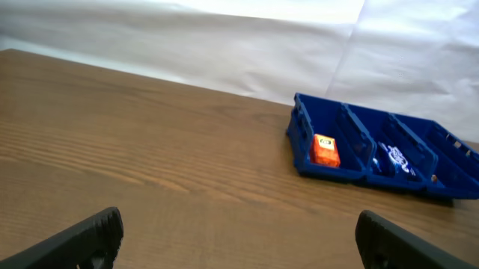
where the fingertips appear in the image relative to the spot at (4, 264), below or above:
above
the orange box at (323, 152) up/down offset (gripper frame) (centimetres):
12 down
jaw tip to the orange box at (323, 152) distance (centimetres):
31
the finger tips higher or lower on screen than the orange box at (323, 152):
lower
